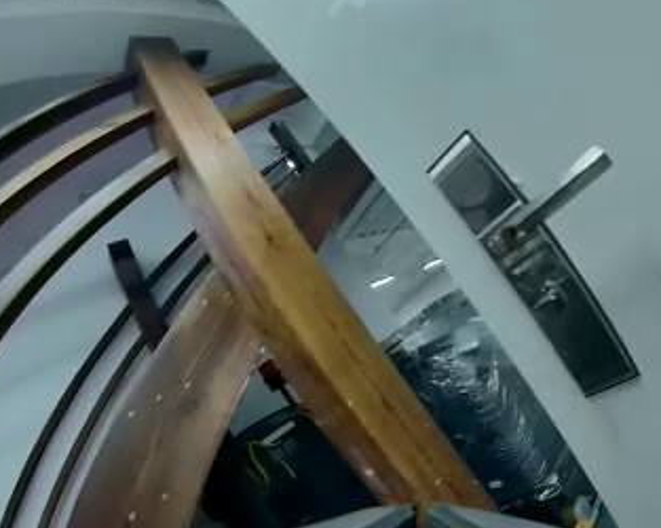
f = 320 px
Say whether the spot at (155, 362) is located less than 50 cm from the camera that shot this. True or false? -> false
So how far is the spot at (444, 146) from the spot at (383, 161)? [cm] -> approx 9.0 cm
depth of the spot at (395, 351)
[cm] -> I'd say 105.8 cm.
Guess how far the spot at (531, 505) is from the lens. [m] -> I'd estimate 0.761 m.
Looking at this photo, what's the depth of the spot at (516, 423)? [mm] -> That's 864 mm.
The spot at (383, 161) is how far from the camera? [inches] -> About 17.0 in.
